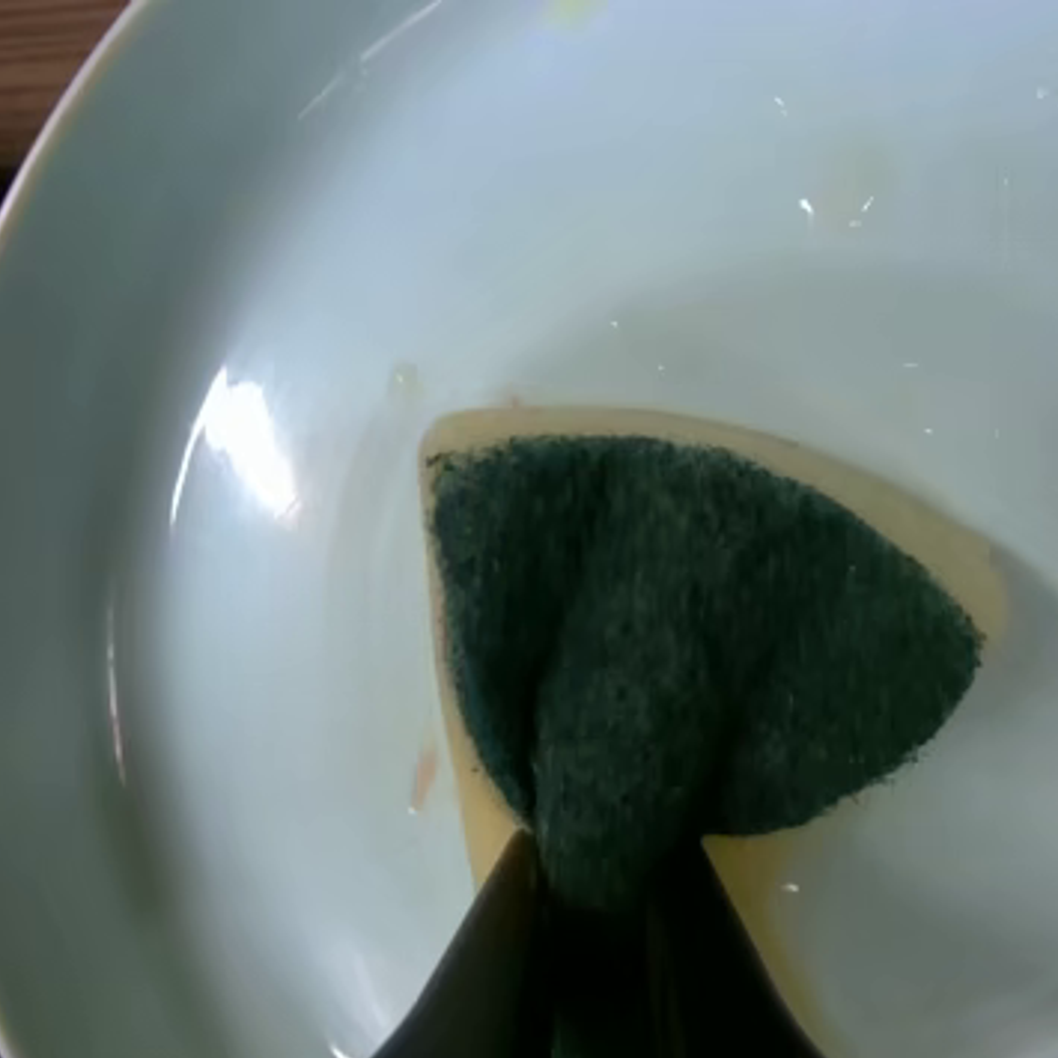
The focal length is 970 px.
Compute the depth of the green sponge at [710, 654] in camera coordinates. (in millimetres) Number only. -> 97
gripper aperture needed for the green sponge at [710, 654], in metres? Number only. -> 0.046
